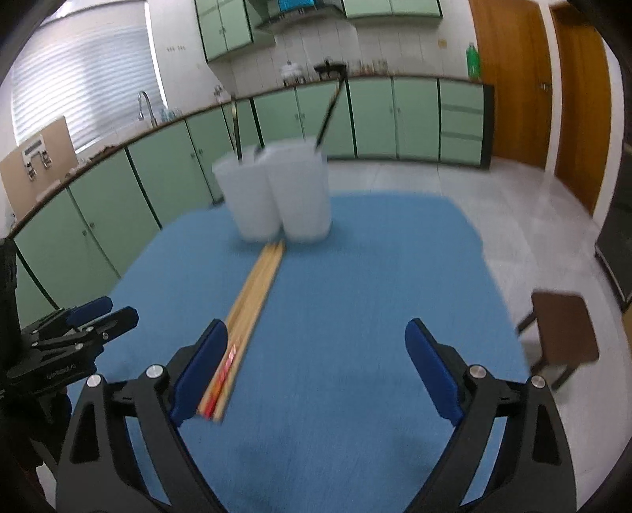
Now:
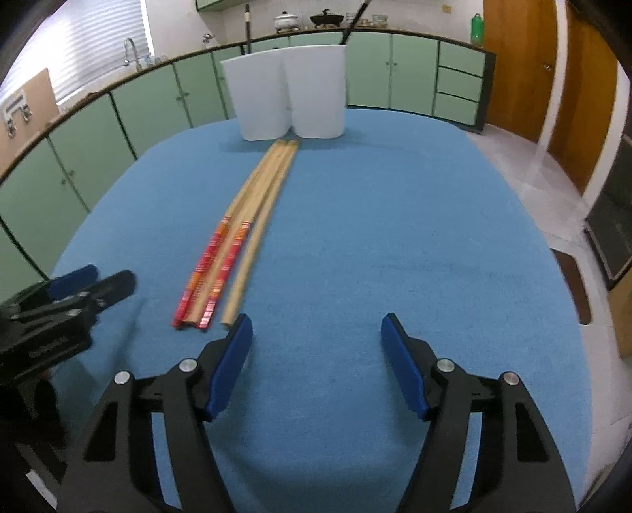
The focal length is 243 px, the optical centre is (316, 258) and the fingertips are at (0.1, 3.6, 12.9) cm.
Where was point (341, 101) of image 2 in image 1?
[329, 194]
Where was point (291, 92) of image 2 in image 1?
[278, 200]
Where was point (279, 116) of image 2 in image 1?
[270, 218]
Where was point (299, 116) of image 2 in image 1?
[287, 219]
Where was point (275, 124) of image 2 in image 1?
[266, 226]
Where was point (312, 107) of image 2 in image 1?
[297, 212]
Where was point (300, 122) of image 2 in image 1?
[288, 224]
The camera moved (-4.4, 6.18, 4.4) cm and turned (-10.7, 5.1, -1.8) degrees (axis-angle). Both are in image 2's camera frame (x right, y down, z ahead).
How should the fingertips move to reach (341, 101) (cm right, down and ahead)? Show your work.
Match in image 1: (329, 194)
Lens distortion: too large to triangulate
Depth by eye ≈ 24.1 cm
Right of the camera ≈ 3.0 cm
Down from the camera ≈ -18.4 cm
From the fingertips = (right, down, depth) - fingertips = (3.0, -18.4, 24.1) - (0.1, 3.6, 12.9) = (2.9, -22.0, 11.2) cm
If I closed now, would that point be between the fingertips? no
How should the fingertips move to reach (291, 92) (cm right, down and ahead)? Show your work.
Match in image 1: (278, 200)
Lens distortion: too large to triangulate
Depth by eye ≈ 23.5 cm
Right of the camera ≈ -2.9 cm
Down from the camera ≈ -19.5 cm
From the fingertips = (right, down, depth) - fingertips = (-2.9, -19.5, 23.5) - (0.1, 3.6, 12.9) = (-3.0, -23.1, 10.6) cm
If I closed now, would that point be between the fingertips? no
